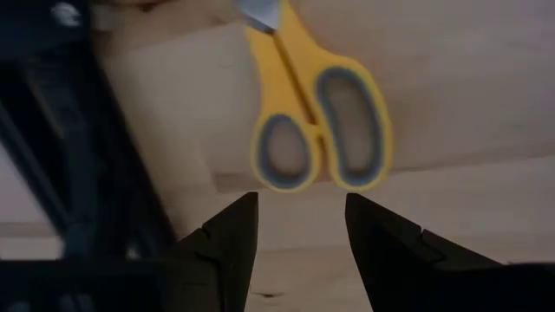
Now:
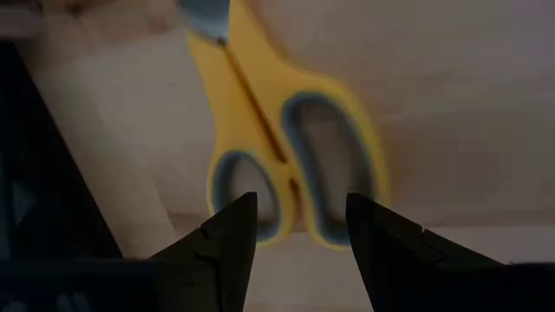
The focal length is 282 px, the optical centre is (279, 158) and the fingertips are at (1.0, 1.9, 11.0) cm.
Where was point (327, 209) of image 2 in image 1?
[348, 159]
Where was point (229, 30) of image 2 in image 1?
[278, 23]
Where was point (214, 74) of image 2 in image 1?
[265, 57]
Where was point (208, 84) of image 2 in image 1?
[259, 64]
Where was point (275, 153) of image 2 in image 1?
[308, 116]
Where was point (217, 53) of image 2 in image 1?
[269, 39]
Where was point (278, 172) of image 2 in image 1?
[310, 131]
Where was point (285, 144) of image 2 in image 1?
[317, 108]
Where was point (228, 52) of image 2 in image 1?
[275, 39]
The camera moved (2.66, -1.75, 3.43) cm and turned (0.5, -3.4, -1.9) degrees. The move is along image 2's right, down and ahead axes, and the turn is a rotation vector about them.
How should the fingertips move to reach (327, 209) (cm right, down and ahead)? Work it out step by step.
Same point in image 1: (348, 159)
Lens distortion: small
Without the rotation = (348, 159) rotated by (-0.5, 3.4, 1.9) degrees = (366, 164)
Disparity in y = 164 - 209 = -45 px
Pixels from centre = 164 - 158 = 6 px
Depth = (focal length * move down - pixels from centre * move ahead) / disparity = (282 * (-1.75) - 6 * 3.43) / (-45) = (-493.5 - 20.58) / (-45) = -514.08 / (-45) = 11.4 cm
Right of the camera = (x - centre x) * depth / focal length = (327 - 279) * 11.4 / 282 = 1.9 cm
Down from the camera = (y - centre y) * depth / focal length = (209 - 158) * 11.4 / 282 = 2.1 cm
From the fingertips = (right, down, depth) - fingertips = (1.9, 2.1, 11.4) - (1.0, 1.9, 11.0) = (0.9, 0.2, 0.4) cm
If I closed now, would that point be between the fingertips? yes
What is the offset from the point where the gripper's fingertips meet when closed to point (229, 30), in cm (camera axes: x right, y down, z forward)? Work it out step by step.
Same point in image 1: (278, 23)
Lens distortion: small
Without the rotation = (278, 23) rotated by (-0.5, 3.4, 1.9) degrees = (299, 26)
Disparity in x = 299 - 229 = 70 px
Pixels from centre = 299 - 279 = 20 px
Depth = (focal length * move right - pixels from centre * move ahead) / disparity = (282 * 2.66 - 20 * 3.43) / 70 = (750.12 - 68.6) / 70 = 681.52 / 70 = 9.7 cm
Right of the camera = (x - centre x) * depth / focal length = (229 - 279) * 9.7 / 282 = -1.7 cm
Down from the camera = (y - centre y) * depth / focal length = (30 - 158) * 9.7 / 282 = -4.4 cm
From the fingertips = (right, down, depth) - fingertips = (-1.7, -4.4, 9.7) - (1.0, 1.9, 11.0) = (-2.7, -6.3, -1.3) cm
If I closed now, would that point be between the fingertips? no
